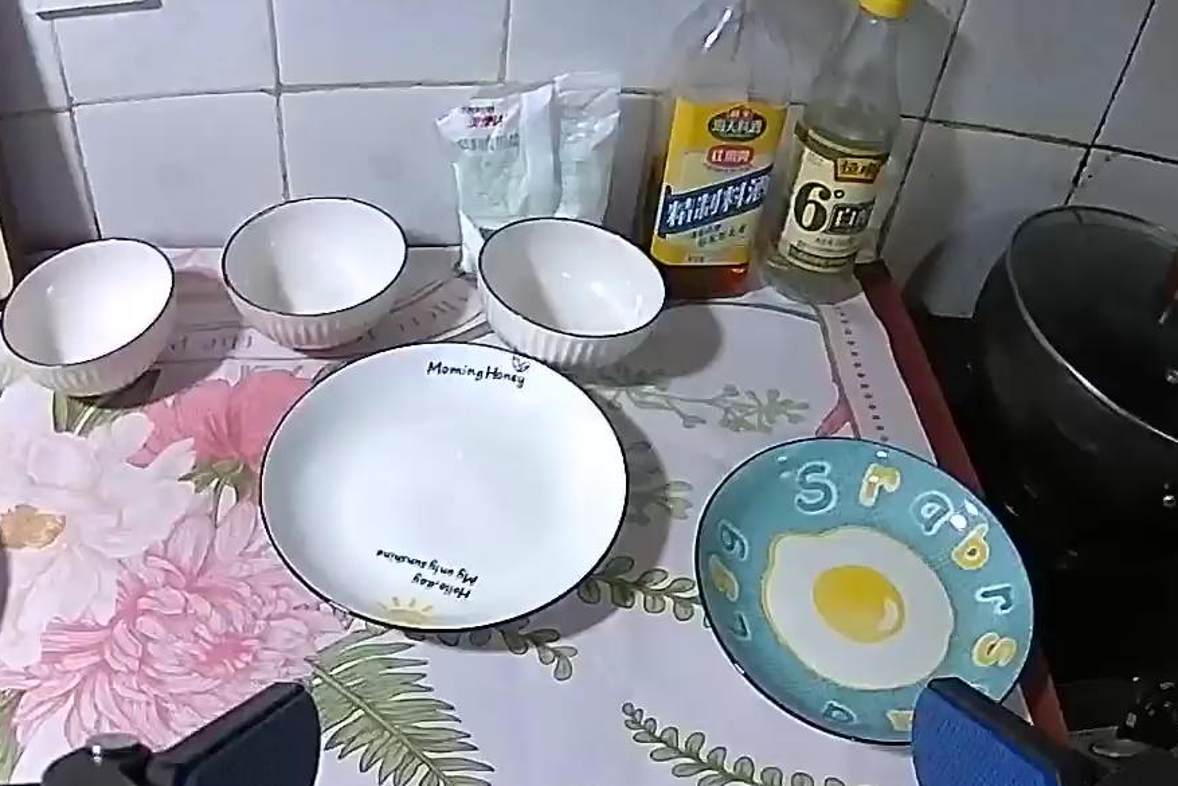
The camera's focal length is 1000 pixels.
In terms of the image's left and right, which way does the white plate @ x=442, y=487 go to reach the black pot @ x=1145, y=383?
right
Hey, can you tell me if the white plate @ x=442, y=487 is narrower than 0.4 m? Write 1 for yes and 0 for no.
1
